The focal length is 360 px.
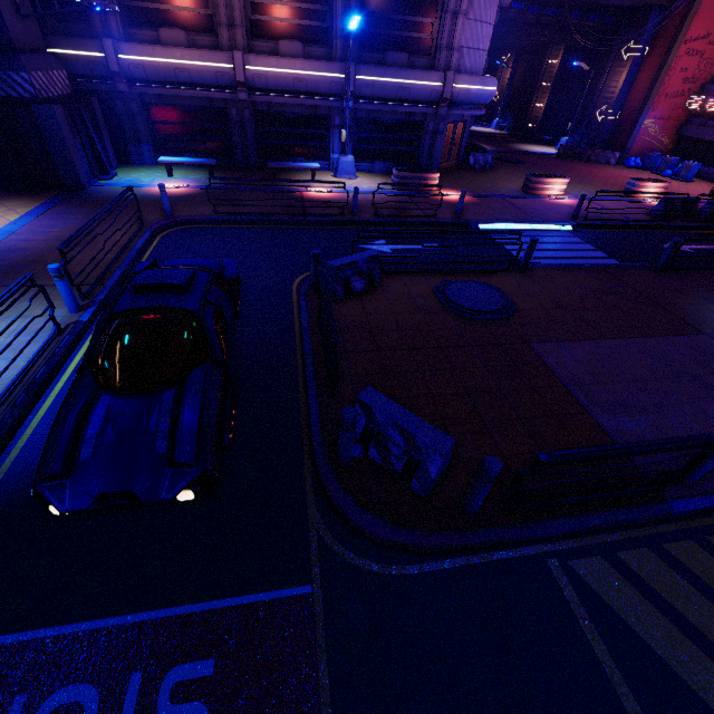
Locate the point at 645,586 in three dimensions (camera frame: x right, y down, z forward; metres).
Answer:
(3.61, 2.87, 4.47)

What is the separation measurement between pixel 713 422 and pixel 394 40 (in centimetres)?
1988

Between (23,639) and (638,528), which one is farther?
(638,528)

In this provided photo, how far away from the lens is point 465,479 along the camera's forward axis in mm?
5254

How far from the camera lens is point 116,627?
12.4 ft

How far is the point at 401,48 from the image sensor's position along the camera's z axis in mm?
17203

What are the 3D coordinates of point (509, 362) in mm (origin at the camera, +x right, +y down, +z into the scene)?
(3208, 106, 7520)

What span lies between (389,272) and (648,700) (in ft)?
30.1

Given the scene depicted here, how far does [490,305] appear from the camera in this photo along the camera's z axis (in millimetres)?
9133

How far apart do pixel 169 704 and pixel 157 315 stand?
4.54 metres

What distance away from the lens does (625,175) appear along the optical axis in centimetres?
2511

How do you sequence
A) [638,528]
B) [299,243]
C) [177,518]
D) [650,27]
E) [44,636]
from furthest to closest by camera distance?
[650,27], [299,243], [638,528], [177,518], [44,636]

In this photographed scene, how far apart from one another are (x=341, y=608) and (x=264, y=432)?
9.16ft

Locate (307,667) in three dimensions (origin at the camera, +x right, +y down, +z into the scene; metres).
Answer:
(-0.51, 3.17, 3.64)

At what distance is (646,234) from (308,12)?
58.6 feet

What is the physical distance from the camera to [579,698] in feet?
11.8

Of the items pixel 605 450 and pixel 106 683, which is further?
pixel 605 450

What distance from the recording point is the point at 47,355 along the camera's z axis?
6.67 meters

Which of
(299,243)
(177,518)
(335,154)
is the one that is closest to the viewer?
(177,518)

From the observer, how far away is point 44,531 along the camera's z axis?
446 centimetres

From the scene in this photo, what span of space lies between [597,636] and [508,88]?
170 feet

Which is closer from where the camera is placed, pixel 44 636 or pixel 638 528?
pixel 44 636

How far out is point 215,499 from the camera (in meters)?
4.95
